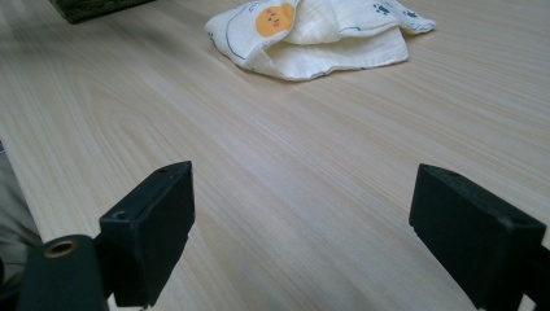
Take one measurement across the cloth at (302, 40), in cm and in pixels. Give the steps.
True size ≈ 16.9 cm
Edge pixels: (212, 40), (402, 40)
Size in the image = 402 - 212 = 190 px
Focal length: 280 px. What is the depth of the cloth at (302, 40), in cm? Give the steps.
Distance from the camera = focal length × true size / size in the image = 280 × 16.9 / 190 = 24.9 cm
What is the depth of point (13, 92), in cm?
23.6
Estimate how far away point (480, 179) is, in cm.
16.1
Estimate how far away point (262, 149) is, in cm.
18.3
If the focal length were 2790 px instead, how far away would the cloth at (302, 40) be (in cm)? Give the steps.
Distance from the camera = focal length × true size / size in the image = 2790 × 16.9 / 190 = 248.2 cm
